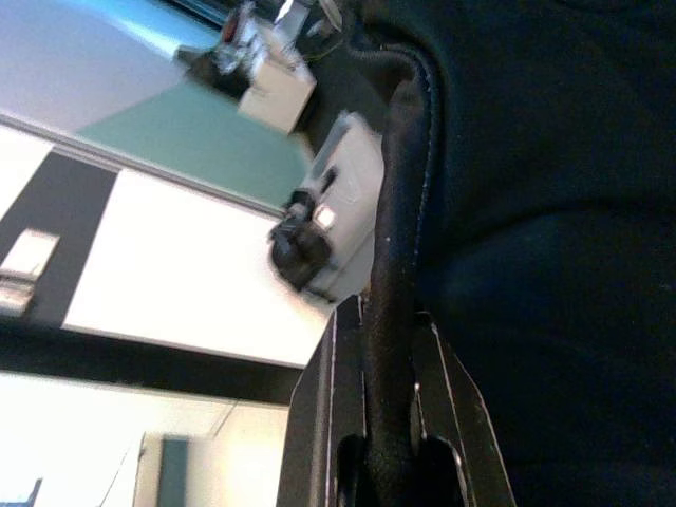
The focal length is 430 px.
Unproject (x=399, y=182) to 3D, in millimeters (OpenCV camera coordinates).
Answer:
(12, -14, 86)

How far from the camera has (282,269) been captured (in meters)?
1.271

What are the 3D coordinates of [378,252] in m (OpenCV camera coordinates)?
(0.008, 0.000, 0.087)

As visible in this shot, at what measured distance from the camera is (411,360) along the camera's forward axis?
7.3 centimetres

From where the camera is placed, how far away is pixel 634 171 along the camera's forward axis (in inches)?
4.07

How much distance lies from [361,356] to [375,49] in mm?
66

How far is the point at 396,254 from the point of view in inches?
3.20

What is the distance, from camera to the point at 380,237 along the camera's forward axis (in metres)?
0.089

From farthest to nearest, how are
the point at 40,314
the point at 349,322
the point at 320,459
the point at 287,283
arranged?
the point at 287,283
the point at 40,314
the point at 349,322
the point at 320,459

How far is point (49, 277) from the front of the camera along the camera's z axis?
953 mm

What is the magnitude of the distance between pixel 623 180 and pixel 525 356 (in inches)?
1.96

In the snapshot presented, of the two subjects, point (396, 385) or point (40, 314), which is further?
point (40, 314)

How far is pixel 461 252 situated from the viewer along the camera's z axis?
0.096 m

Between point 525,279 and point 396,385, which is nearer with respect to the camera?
point 396,385

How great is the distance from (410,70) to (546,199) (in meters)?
0.043

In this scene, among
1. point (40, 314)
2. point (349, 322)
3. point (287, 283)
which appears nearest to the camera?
point (349, 322)

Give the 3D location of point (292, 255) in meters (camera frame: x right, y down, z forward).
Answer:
(-0.136, 0.009, 1.224)

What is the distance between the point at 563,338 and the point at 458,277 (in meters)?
0.029

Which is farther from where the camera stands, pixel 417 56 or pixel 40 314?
pixel 40 314

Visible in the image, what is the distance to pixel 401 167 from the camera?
0.086 meters

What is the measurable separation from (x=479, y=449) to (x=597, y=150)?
8.0 cm

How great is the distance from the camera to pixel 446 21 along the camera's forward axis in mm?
90

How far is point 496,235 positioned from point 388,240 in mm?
29
